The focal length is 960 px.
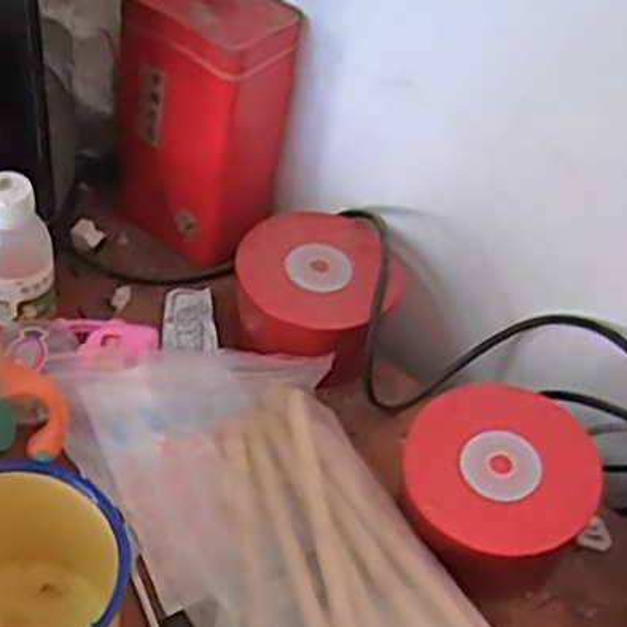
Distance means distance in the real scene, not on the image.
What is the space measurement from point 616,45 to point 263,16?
0.693 ft

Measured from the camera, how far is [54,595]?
1.682 feet

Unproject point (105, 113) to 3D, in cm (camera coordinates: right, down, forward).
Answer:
(-15.4, -14.8, 71.3)

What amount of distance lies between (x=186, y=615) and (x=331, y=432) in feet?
0.454

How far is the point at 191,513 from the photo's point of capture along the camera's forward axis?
534mm

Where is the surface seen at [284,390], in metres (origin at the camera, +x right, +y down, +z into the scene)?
(-0.018, 0.048, 0.589)

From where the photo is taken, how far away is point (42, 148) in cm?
58.4

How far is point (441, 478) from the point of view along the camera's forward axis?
523 mm

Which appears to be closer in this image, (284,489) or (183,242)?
(284,489)

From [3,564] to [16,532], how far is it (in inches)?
0.73

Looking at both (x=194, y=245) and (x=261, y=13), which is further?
(x=194, y=245)

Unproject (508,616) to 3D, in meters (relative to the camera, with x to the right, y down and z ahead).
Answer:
(0.111, 0.174, 0.550)

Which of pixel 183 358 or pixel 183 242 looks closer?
pixel 183 358

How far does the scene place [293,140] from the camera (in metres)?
0.690

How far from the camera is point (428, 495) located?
51.5 centimetres

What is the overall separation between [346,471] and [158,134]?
27.3cm

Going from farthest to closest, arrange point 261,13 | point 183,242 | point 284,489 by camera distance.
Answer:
point 183,242 > point 261,13 > point 284,489

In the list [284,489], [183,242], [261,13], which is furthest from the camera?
[183,242]

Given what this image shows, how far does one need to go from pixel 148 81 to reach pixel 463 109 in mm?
202

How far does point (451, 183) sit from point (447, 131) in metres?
0.034

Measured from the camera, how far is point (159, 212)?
2.260 feet

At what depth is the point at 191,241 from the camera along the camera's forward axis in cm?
69.2

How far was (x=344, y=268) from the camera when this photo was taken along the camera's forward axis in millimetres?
628
